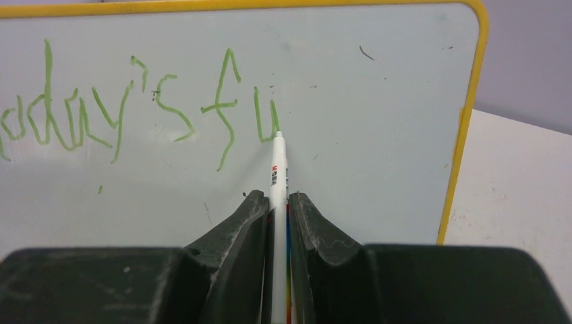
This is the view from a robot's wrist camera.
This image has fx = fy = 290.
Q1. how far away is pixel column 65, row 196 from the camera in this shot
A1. 19.8cm

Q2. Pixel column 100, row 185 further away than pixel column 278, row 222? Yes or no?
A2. Yes

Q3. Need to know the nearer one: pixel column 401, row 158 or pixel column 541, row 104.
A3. Pixel column 401, row 158

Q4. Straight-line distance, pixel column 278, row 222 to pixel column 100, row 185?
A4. 14.3cm

